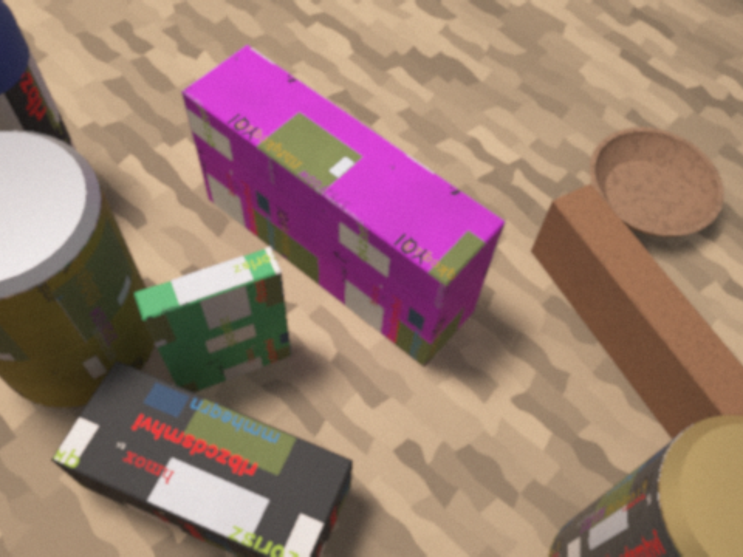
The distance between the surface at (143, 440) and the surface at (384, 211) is 5.2 inches.
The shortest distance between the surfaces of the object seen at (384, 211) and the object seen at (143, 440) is 2.6 inches.
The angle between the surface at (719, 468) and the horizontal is 0°.
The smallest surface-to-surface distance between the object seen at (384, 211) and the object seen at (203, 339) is 1.3 inches.
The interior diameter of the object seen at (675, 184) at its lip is 2.7 inches.
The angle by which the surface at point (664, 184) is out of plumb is 90°.
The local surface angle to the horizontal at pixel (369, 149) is 0°.
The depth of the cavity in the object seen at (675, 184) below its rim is 0.5 inches.
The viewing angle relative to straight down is 30°.
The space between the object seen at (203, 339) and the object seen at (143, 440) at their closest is 0.3 inches.
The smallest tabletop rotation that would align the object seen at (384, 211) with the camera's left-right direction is 40°.
